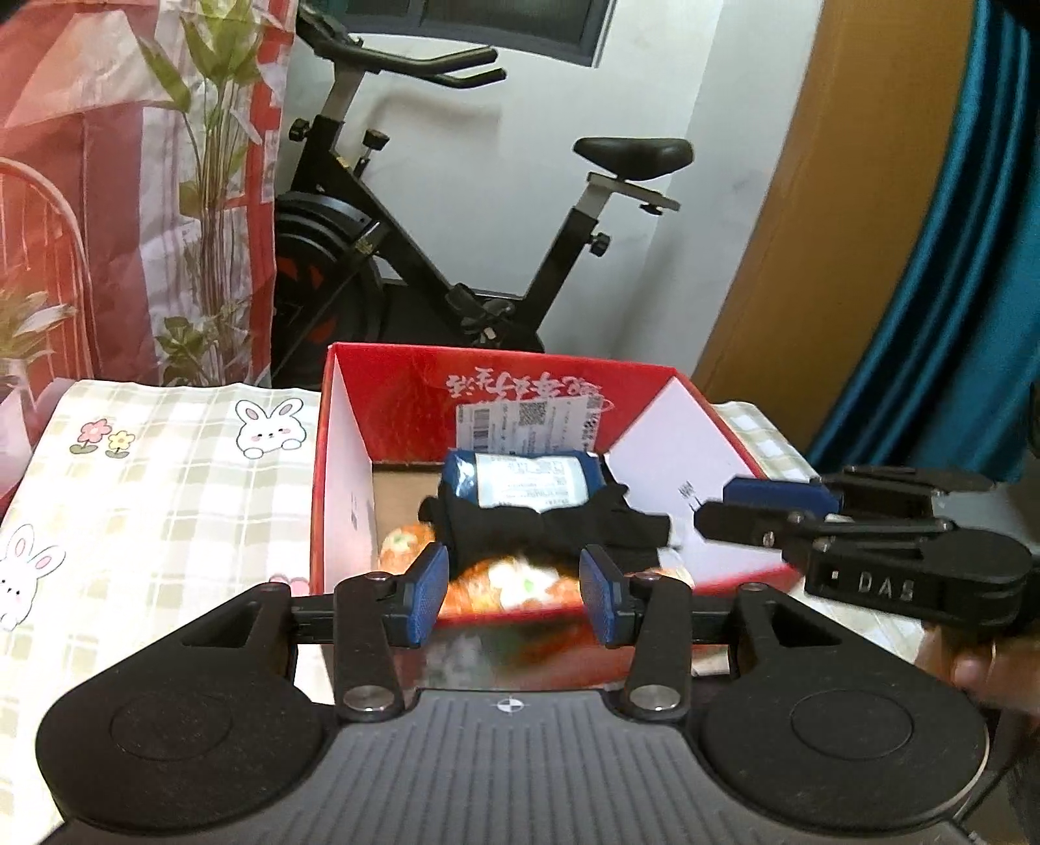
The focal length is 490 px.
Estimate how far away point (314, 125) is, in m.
0.801
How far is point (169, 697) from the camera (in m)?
0.050
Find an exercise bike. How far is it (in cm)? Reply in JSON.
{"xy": [333, 227], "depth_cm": 93.0}
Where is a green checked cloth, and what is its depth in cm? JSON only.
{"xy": [156, 503], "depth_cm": 33.2}
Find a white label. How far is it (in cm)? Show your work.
Position in the image: (550, 482)
Edges: (477, 482), (586, 484)
Size in the image = sqrt((586 - 477)**2 + (484 - 482)**2) = 109 px
Actual size ~ 9.3 cm
Distance from the camera = focal length * actual size / size in the image = 490 * 9.3 / 109 = 41.8 cm
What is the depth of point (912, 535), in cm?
12.5
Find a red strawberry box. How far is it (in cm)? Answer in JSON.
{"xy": [395, 406], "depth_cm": 38.4}
